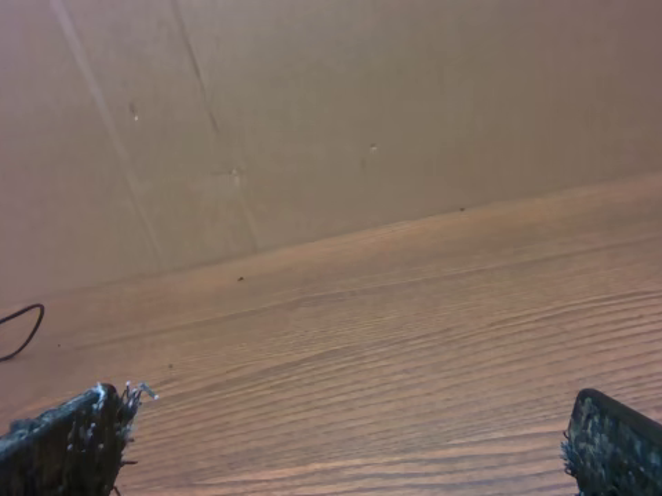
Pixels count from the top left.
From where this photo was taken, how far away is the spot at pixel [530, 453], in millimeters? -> Approximately 270 millimeters
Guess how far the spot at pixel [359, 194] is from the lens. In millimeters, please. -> Approximately 620 millimeters
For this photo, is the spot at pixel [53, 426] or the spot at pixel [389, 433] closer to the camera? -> The spot at pixel [53, 426]
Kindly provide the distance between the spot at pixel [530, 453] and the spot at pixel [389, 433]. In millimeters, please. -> Approximately 93 millimeters
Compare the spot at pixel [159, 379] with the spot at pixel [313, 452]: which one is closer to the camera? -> The spot at pixel [313, 452]
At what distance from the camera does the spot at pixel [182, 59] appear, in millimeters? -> Approximately 561 millimeters
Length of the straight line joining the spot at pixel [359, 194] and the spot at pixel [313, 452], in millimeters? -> Approximately 377 millimeters
